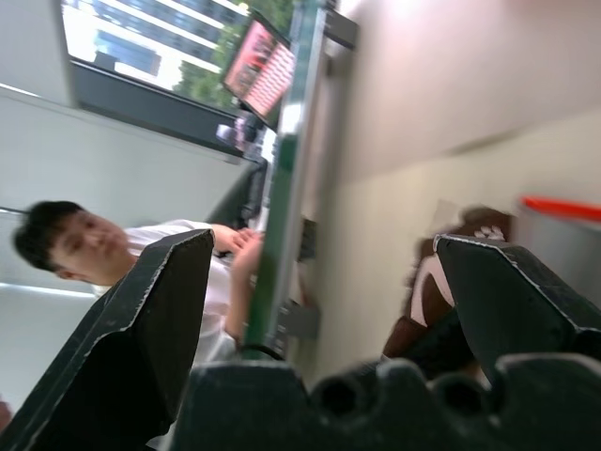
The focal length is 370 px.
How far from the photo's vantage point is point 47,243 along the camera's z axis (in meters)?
0.842

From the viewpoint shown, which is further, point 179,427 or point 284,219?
point 284,219

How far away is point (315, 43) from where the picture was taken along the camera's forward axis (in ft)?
1.812

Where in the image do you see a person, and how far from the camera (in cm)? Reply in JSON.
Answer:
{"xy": [70, 246], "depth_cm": 85.4}

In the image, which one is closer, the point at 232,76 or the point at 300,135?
the point at 300,135

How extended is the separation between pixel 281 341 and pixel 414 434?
444 mm

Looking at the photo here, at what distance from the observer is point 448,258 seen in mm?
100

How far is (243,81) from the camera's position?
3.563 ft

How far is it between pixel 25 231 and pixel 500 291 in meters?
1.014

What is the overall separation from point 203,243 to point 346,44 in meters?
0.559

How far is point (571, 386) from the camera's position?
0.048 m

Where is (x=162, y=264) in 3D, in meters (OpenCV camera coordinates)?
(-0.026, 0.008, 0.071)

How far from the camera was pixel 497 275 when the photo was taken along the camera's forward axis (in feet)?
0.251

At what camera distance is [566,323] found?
0.060 metres

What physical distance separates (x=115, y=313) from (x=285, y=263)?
43.2cm

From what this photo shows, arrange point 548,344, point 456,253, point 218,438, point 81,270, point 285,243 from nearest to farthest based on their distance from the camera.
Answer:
point 218,438
point 548,344
point 456,253
point 285,243
point 81,270

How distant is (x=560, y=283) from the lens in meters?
0.068

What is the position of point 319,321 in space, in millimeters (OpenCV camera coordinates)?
(28, 125, 481)
